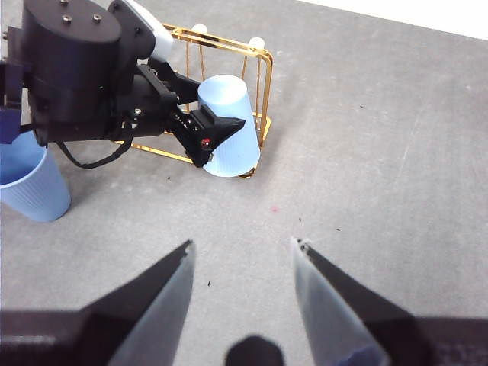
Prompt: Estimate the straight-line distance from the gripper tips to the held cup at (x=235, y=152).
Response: Around 292 mm

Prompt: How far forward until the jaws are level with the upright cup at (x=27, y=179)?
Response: Around 218 mm

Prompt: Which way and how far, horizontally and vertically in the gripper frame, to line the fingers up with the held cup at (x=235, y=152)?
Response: Left: 17 mm, then down: 46 mm

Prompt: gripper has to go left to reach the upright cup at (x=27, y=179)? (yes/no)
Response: Yes

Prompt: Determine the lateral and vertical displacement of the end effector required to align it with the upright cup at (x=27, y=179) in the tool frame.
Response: Left: 229 mm, then down: 54 mm

